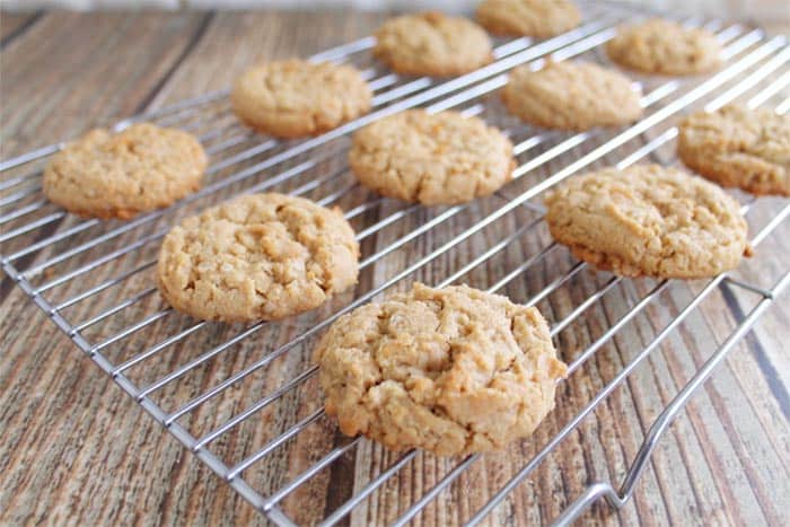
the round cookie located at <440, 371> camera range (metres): 0.305
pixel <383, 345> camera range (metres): 0.310
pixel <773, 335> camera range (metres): 0.370
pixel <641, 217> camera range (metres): 0.369
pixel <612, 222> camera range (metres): 0.368
